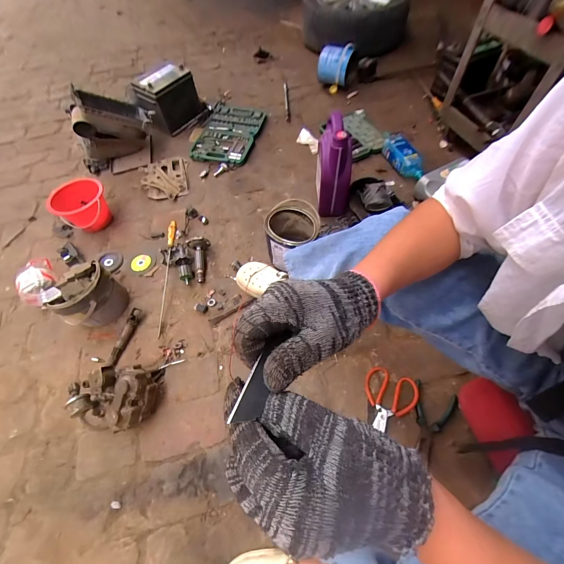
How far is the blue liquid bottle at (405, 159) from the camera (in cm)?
112.1
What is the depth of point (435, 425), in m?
0.68
